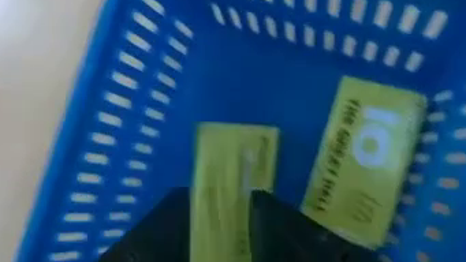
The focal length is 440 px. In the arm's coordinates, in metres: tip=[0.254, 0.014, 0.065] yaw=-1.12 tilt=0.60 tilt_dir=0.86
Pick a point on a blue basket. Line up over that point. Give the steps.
Blue basket: at (246, 18)
Spot straight below the gripper: (259, 212)
Error right in the image ~ 0.001 m
Error up in the image ~ 0.078 m
Image right, in the arm's axes = (cos(yaw), sin(yaw)) = (cos(-1.12), sin(-1.12)) = (0.436, -0.900)
Image up, in the arm's axes = (-sin(yaw), cos(yaw)) = (0.900, 0.436)
Move = error right * image right + error up * image up = 0.001 * (0.436, -0.900) + 0.078 * (0.900, 0.436) = (0.071, 0.033) m
New position = tip + move = (0.254, 0.014) + (0.071, 0.033) = (0.325, 0.047) m
Length of the move = sqrt(0.071**2 + 0.033**2) = 0.078 m
Already lined up (within 0.02 m)? 0.078 >= 0.02, so no
